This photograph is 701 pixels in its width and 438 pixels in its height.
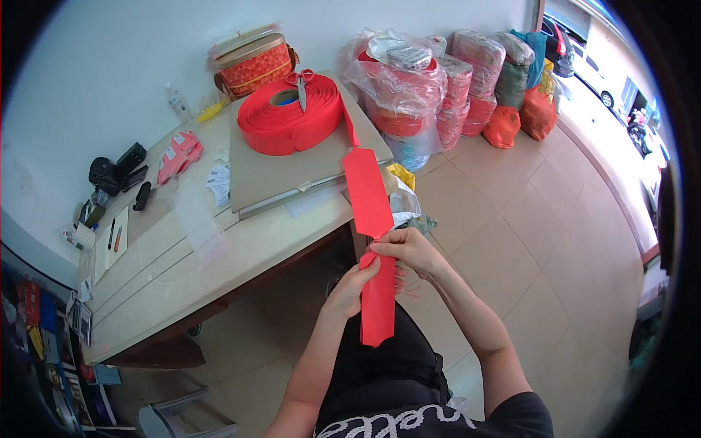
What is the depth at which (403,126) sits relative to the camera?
0.938 meters

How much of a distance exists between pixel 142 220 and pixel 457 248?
144.8 cm

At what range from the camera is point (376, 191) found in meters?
0.375

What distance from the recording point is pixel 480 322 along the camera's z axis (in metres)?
0.271

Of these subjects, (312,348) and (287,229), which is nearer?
(312,348)

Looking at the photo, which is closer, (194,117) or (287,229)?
(287,229)

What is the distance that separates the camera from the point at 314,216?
1.413ft

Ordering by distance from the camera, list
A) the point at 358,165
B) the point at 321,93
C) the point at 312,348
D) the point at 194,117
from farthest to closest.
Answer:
1. the point at 194,117
2. the point at 321,93
3. the point at 358,165
4. the point at 312,348

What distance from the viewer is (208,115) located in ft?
2.251

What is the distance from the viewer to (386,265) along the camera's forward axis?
1.135 ft

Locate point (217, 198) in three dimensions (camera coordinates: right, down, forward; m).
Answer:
(-0.271, -0.047, 0.481)

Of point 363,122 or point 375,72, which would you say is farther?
point 375,72

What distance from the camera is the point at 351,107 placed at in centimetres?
52.2

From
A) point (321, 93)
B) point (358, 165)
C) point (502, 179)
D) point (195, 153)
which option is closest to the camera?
point (358, 165)

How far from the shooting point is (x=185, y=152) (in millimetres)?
597

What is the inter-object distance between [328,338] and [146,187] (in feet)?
2.414

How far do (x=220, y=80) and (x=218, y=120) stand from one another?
0.150 meters

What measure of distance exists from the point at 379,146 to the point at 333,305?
326 mm

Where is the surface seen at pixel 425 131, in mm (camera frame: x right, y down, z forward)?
(439, -409, 938)

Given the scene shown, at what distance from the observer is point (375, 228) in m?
0.355

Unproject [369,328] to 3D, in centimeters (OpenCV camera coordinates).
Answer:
(6.2, 18.6, 34.3)

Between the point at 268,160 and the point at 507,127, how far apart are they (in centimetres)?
185.4

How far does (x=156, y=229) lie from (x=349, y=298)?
55.1 cm
